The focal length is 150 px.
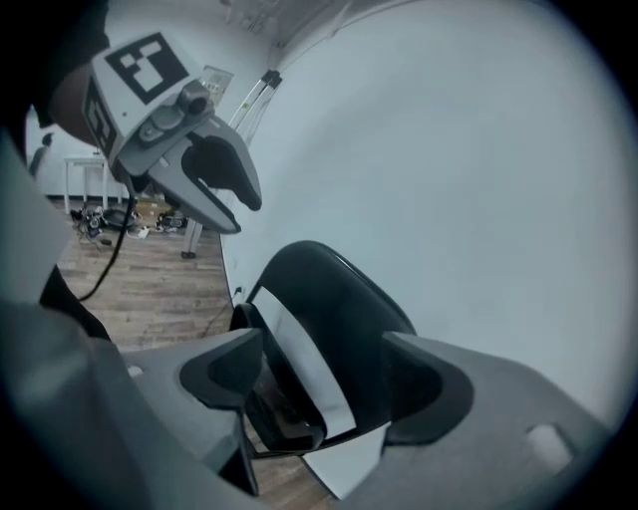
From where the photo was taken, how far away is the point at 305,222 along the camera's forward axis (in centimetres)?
43.2

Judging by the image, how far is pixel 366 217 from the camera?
294 mm

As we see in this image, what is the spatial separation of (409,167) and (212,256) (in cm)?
193.0

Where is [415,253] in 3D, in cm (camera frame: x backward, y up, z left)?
(-22.2, 0.4, -15.3)

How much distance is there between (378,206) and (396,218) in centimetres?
4.6

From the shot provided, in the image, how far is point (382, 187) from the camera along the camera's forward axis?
0.874 ft

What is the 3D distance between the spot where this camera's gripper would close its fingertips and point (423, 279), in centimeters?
19.7

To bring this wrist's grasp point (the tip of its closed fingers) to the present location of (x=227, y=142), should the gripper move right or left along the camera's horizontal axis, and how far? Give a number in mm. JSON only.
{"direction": "left", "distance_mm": 82}

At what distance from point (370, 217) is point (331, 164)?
19.9 cm

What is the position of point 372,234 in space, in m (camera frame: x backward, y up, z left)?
(-0.283, 0.042, -0.099)

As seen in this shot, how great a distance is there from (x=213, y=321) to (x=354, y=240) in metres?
1.28

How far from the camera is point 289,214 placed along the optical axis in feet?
1.62

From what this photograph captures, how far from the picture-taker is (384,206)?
10.44 inches

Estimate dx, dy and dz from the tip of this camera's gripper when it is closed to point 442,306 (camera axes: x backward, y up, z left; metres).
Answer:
(-0.076, -0.022, -0.187)

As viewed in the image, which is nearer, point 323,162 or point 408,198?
point 408,198

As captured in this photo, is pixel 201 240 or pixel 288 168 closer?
pixel 288 168

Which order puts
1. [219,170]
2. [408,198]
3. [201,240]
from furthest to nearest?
[201,240], [408,198], [219,170]

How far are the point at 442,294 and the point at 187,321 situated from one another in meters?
1.44

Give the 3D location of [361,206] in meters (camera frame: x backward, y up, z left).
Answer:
(-0.302, 0.104, -0.084)

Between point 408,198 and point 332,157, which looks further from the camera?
point 332,157

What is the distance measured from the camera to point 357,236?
1.005ft

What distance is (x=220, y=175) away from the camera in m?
0.15

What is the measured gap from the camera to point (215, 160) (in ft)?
0.41

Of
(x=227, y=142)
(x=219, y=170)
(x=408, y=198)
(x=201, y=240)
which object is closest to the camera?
(x=227, y=142)

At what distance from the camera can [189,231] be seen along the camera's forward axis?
1186 millimetres

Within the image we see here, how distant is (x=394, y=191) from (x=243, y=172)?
246 mm
